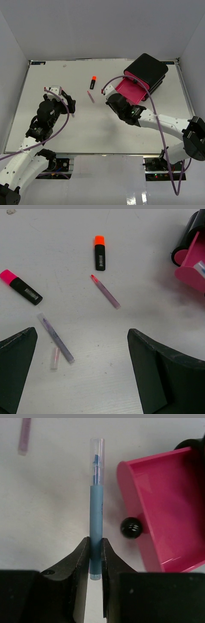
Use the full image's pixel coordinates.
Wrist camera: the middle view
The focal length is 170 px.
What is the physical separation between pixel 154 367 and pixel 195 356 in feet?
1.154

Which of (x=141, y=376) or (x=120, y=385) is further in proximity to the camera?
(x=120, y=385)

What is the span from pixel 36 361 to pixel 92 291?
195 millimetres

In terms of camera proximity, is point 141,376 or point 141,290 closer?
point 141,376

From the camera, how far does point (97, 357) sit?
1.099ft

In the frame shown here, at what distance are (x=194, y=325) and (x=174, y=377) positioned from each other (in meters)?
0.399

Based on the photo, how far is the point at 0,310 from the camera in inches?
12.82

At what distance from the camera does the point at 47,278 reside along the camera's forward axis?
1.252ft

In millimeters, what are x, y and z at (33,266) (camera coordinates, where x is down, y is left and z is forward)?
(-107, 165, 385)

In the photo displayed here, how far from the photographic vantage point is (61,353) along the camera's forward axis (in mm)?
321

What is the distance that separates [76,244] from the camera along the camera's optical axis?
44.2 cm

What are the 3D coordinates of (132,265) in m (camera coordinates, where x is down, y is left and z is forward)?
(-0.122, -0.079, 0.456)

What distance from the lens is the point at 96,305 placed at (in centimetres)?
38.2

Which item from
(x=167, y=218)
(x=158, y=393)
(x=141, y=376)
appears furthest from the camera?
(x=167, y=218)

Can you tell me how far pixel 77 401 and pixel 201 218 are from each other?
0.479m

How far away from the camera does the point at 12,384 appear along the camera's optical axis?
10.0 centimetres

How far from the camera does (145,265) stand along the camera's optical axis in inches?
18.35
